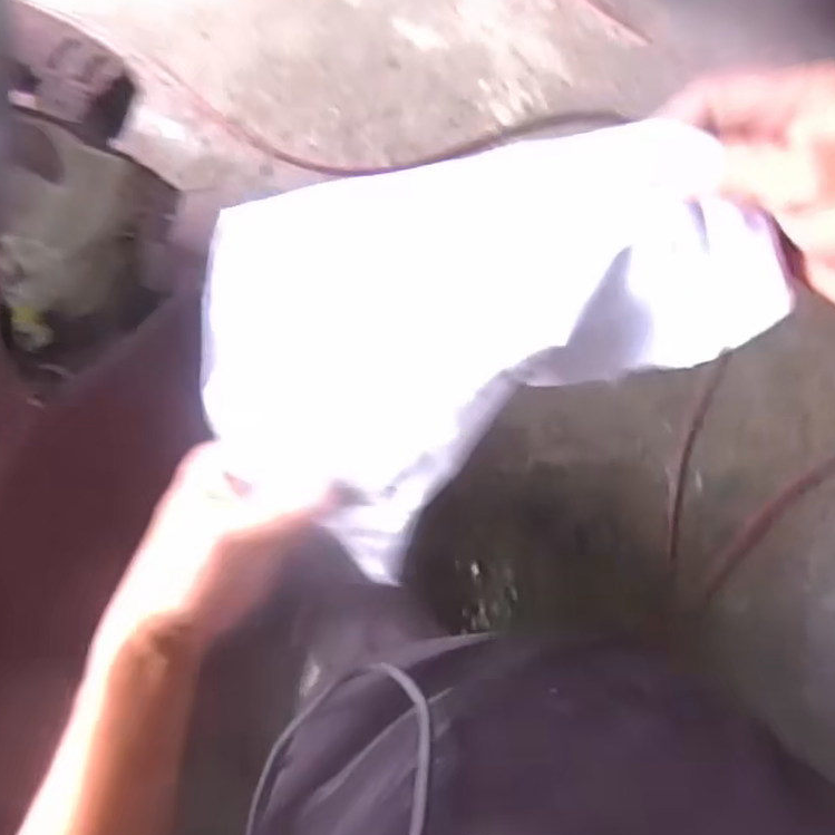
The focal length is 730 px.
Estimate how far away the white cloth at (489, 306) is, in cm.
35.3
